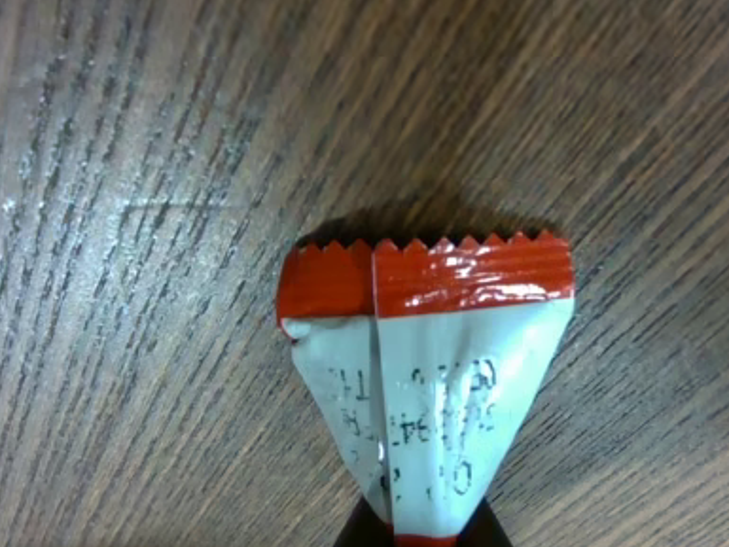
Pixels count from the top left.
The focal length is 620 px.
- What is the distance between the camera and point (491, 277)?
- It's about 6.5 centimeters away.
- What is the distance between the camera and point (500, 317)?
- It's about 6.6 centimeters away.
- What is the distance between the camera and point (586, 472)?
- It's about 8.9 centimeters away.
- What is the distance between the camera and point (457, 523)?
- It's about 7.1 centimeters away.
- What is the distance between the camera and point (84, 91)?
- It's about 6.3 centimeters away.
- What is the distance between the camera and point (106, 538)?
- It's about 10.7 centimeters away.
